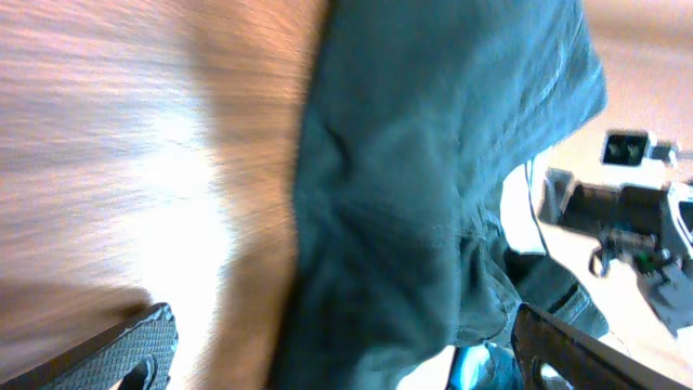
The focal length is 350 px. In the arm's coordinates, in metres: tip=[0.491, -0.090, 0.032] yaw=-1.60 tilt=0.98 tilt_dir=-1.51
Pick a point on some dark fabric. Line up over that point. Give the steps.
Dark fabric: at (458, 82)
Where the gripper would land: (231, 265)
Error right in the image ≈ 0.079 m
Error up in the image ≈ 0.057 m
Image right, in the arm's axes = (cos(yaw), sin(yaw)) = (cos(-1.60), sin(-1.60)) = (-0.029, -1.000)
Image up, in the arm's axes = (-sin(yaw), cos(yaw)) = (1.000, -0.029)
Move = error right × image right + error up × image up = 0.079 × (-0.029, -1.000) + 0.057 × (1.000, -0.029) = (0.055, -0.081) m
Goal = tip + move = (0.491, -0.090) + (0.055, -0.081) = (0.546, -0.171) m
Distance to move = √(0.055² + (-0.081)²) = 0.098 m
Lined up to begin with (within 0.02 m)? 0.098 ≥ 0.02, so no
